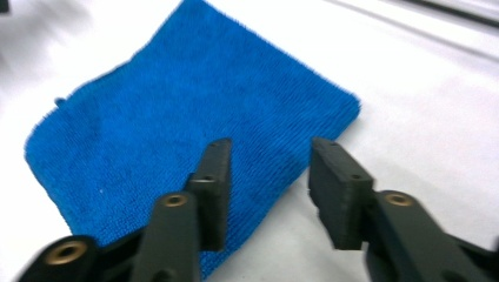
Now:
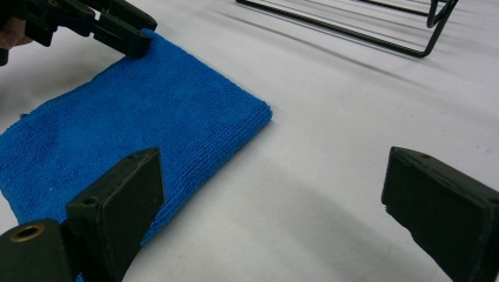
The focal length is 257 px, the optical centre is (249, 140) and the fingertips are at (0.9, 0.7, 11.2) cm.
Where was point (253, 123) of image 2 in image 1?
[343, 122]
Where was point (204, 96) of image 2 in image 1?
[277, 85]
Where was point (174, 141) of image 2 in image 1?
[249, 140]
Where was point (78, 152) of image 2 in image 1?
[127, 147]
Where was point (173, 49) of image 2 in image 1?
[228, 23]
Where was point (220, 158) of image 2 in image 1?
[307, 163]
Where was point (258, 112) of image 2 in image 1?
[347, 107]
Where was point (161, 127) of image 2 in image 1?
[226, 120]
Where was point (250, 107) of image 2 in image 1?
[338, 101]
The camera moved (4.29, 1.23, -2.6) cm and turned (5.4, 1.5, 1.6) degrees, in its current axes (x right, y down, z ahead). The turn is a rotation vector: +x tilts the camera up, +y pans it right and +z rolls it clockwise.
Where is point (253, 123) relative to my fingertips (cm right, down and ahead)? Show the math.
In image 1: (343, 122)
Lens distortion: small
With the camera's turn undone = (343, 122) rotated by (-5.4, -1.5, -1.6) degrees = (335, 144)
Parallax in x = 335 - 253 = 82 px
Pixels from centre = 335 - 249 = 86 px
Depth = (focal length * move right - pixels from centre * move ahead) / parallax = (257 * 4.29 - 86 * (-2.6)) / 82 = (1102.53 - (-223.6)) / 82 = 1326.13 / 82 = 16.2 cm
Right of the camera = (x - centre x) * depth / focal length = (253 - 249) * 16.2 / 257 = 0.3 cm
Down from the camera = (y - centre y) * depth / focal length = (123 - 140) * 16.2 / 257 = -1.1 cm
From the fingertips = (right, down, depth) - fingertips = (0.3, -1.1, 16.2) - (0.9, 0.7, 11.2) = (-0.6, -1.8, 5.0) cm
Would the fingertips close on that exact spot? no
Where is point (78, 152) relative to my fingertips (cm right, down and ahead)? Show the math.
In image 1: (127, 147)
Lens distortion: small
With the camera's turn undone = (127, 147) rotated by (-5.4, -1.5, -1.6) degrees = (118, 175)
Parallax in x = 118 - 78 = 40 px
Pixels from centre = 118 - 249 = -131 px
Depth = (focal length * move right - pixels from centre * move ahead) / parallax = (257 * 4.29 - (-131) * (-2.6)) / 40 = (1102.53 - 340.6) / 40 = 761.93 / 40 = 19.0 cm
Right of the camera ~ -12.8 cm
Down from the camera ~ 0.9 cm
From the fingertips = (right, down, depth) - fingertips = (-12.8, 0.9, 19.0) - (0.9, 0.7, 11.2) = (-13.7, 0.2, 7.8) cm
Would the fingertips close on that exact spot? no
